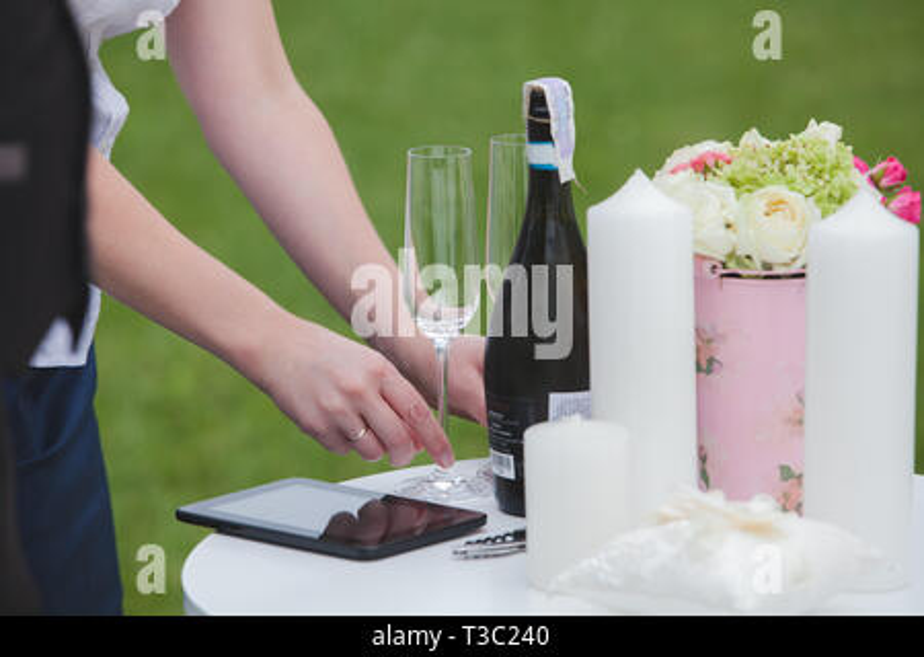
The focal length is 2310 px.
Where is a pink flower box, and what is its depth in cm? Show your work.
Location: (750, 382)
Endpoints: (744, 272), (756, 493)
Size in the image = √((756 - 744)² + (493 - 272)²) = 221 px
True size ≈ 15.3 cm
Depth = focal length × true size / size in the image = 2310 × 15.3 / 221 = 159.9 cm
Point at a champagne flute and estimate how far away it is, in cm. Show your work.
Location: (440, 282)
Endpoints: (440, 146), (448, 499)
Size in the image = √((448 - 440)² + (499 - 146)²) = 353 px
True size ≈ 25.5 cm
Depth = focal length × true size / size in the image = 2310 × 25.5 / 353 = 166.9 cm
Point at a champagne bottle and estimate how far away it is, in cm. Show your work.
Location: (539, 304)
Endpoints: (518, 514), (559, 83)
Size in the image = √((559 - 518)² + (514 - 83)²) = 433 px
True size ≈ 31.9 cm
Depth = focal length × true size / size in the image = 2310 × 31.9 / 433 = 170.2 cm
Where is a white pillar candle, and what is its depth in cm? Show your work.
Location: (861, 380)
Endpoints: (861, 191), (869, 586)
Size in the image = √((869 - 861)² + (586 - 191)²) = 395 px
True size ≈ 25.6 cm
Depth = focal length × true size / size in the image = 2310 × 25.6 / 395 = 149.7 cm
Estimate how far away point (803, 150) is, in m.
1.63
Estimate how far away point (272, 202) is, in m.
1.96
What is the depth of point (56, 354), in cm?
179.1
